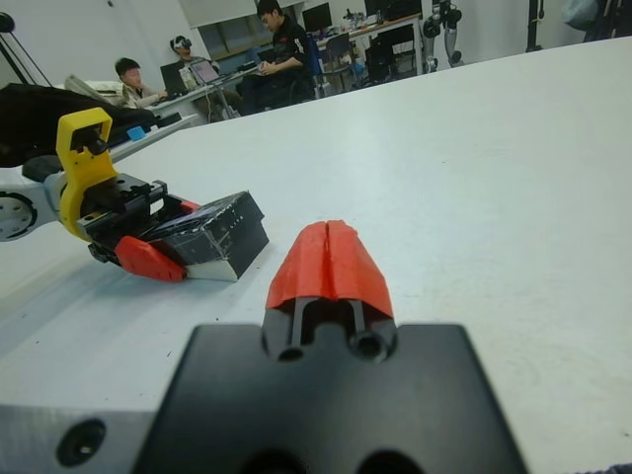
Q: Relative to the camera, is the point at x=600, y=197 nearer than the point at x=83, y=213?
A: yes
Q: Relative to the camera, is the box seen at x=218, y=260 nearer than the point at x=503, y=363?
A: no
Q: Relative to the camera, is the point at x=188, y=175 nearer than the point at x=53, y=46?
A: yes
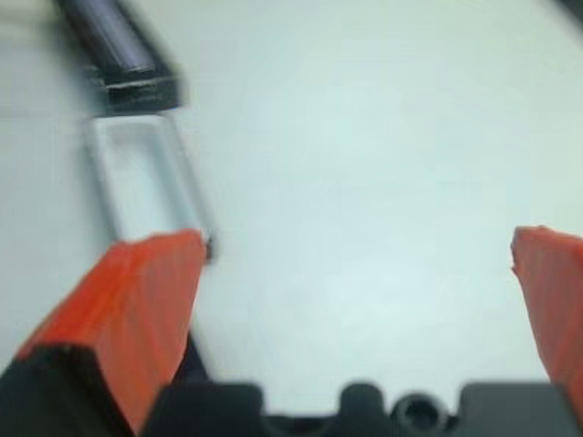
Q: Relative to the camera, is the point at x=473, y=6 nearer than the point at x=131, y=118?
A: no
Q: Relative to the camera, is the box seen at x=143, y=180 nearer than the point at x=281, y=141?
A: yes
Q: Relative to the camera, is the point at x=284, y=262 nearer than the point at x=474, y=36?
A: yes
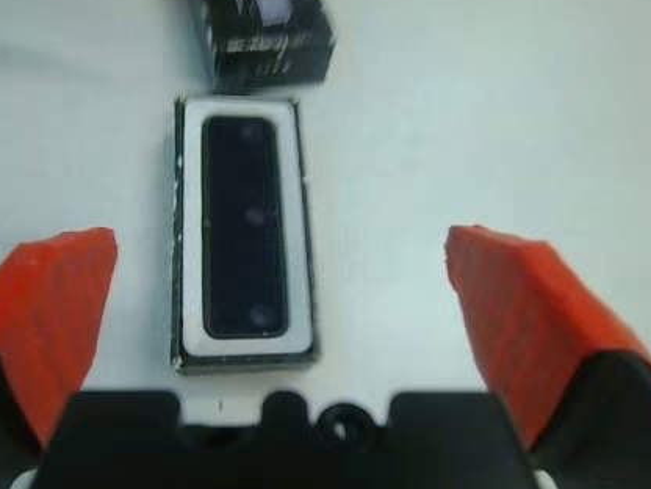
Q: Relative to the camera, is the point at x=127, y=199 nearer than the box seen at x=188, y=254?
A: no
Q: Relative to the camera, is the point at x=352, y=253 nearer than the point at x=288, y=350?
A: no
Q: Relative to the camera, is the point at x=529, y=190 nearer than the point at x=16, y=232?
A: no
